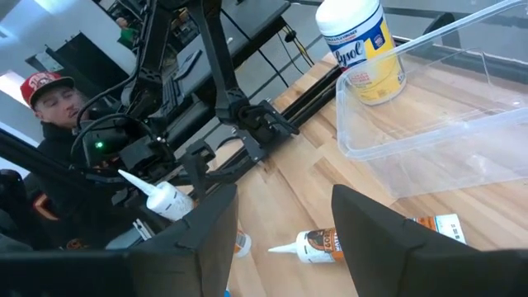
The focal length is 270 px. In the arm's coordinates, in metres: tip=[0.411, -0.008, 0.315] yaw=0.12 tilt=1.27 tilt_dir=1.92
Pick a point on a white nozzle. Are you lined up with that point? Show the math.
White nozzle: at (147, 188)
Going straight down, the gripper lands: below the picture
Gap right in the picture ≈ -0.286 m
Gap up in the picture ≈ 0.196 m
Picture right, in the arm's axes = (cos(yaw), sin(yaw)) = (cos(0.12), sin(0.12)) = (0.993, 0.120)
Picture up, in the arm's axes = (-sin(yaw), cos(yaw)) = (-0.120, 0.993)
Move = gap right × picture right + gap up × picture up = -0.286 × (0.993, 0.120) + 0.196 × (-0.120, 0.993) = (-0.308, 0.160) m
New position = tip + move = (0.411, -0.008) + (-0.308, 0.160) = (0.103, 0.152) m
Length of the move = √((-0.308)² + 0.160²) = 0.347 m
Lined up (within 0.02 m)? 0.347 ≥ 0.02, so no
